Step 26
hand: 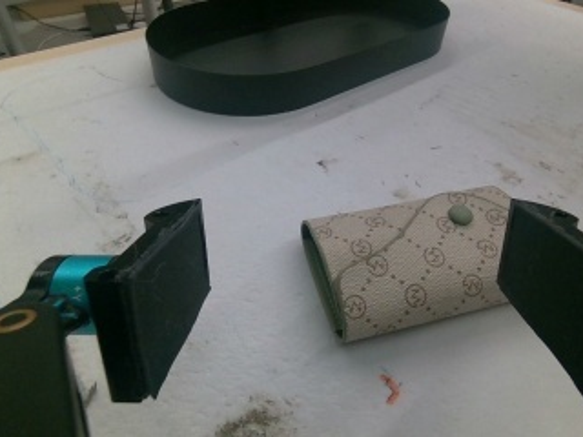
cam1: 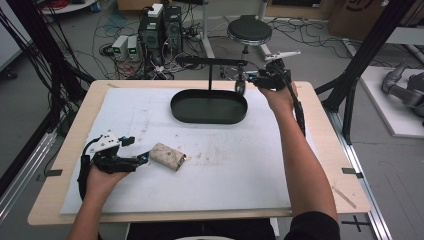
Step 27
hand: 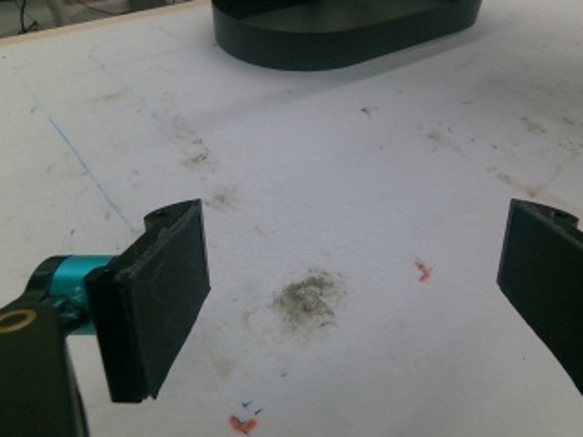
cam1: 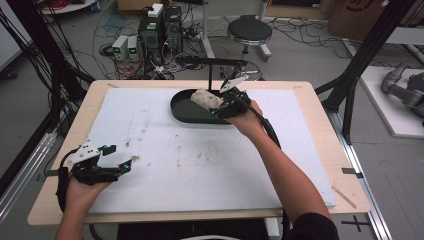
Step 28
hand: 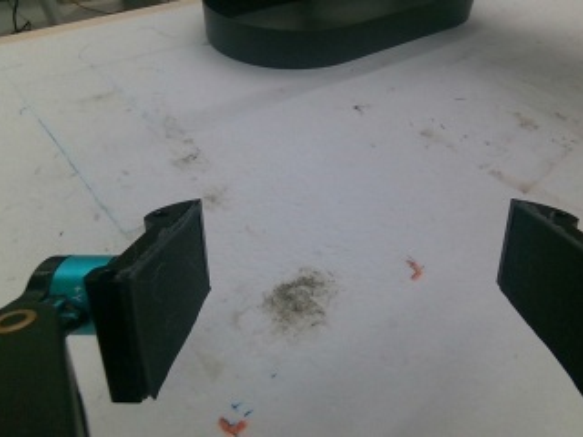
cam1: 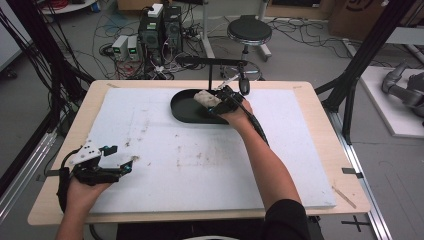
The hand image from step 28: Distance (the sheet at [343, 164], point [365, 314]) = 9.8 centimeters
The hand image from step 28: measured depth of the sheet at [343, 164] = 23.0 centimeters
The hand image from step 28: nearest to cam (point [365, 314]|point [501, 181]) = Point [365, 314]
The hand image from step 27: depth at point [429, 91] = 29.5 centimeters
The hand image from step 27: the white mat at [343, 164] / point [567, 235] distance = 16.1 centimeters
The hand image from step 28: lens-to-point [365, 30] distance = 31.3 centimeters
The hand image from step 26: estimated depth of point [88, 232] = 20.2 centimeters
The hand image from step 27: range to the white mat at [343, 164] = 23.2 centimeters
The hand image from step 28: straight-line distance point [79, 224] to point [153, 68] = 16.7 centimeters
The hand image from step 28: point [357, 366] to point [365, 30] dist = 26.8 centimeters
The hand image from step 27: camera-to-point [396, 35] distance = 33.1 centimeters
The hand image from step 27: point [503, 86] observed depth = 30.5 centimeters
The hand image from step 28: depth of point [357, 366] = 14.7 centimeters
